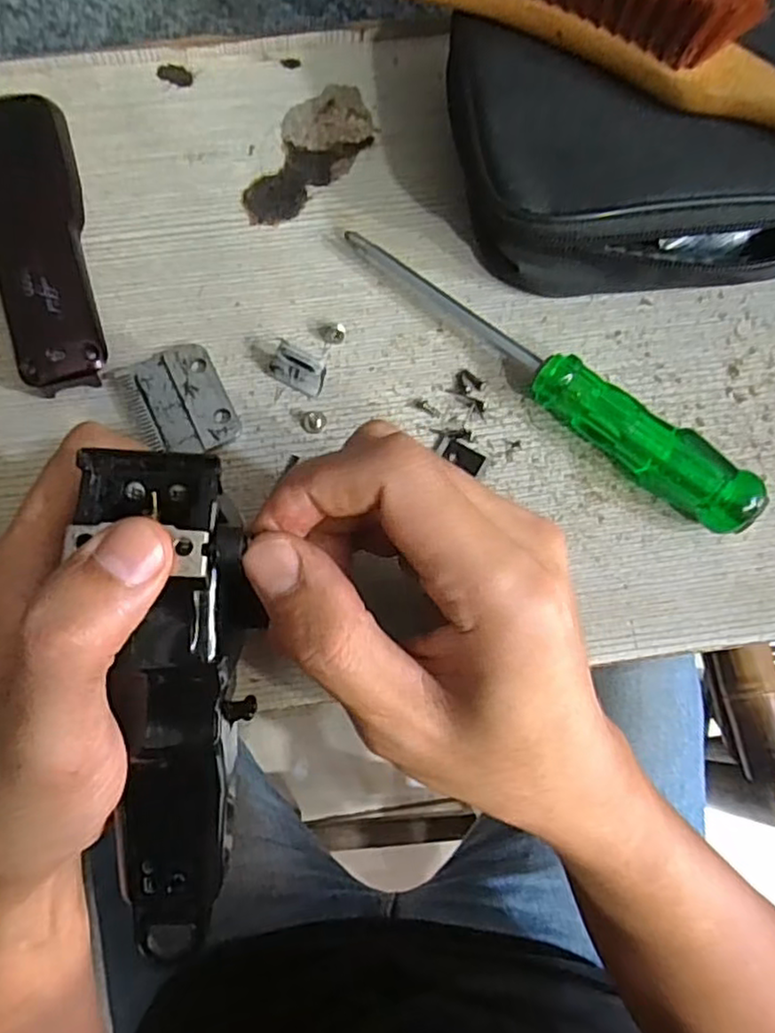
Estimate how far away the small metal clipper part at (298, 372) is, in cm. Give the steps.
Edges: (272, 357), (324, 384)
True size across the line of sight ≈ 2.4 cm
Apparent size = √((324 − 272)² + (384 − 357)²) = 59 px
Focal length ≈ 670 px
Depth = focal length × true size ÷ apparent size = 670 × 2.4 ÷ 59 = 27.3 cm
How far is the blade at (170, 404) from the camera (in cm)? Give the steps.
Edges: (163, 349), (212, 451)
True size across the line of sight ≈ 4.6 cm
Apparent size = √((212 − 163)² + (451 − 349)²) = 113 px
Depth = focal length × true size ÷ apparent size = 670 × 4.6 ÷ 113 = 27.3 cm
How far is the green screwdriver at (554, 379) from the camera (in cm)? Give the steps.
Edges: (342, 238), (759, 517)
True size across the line of sight ≈ 19.6 cm
Apparent size = √((759 − 342)² + (517 − 238)²) = 502 px
Depth = focal length × true size ÷ apparent size = 670 × 19.6 ÷ 502 = 26.2 cm
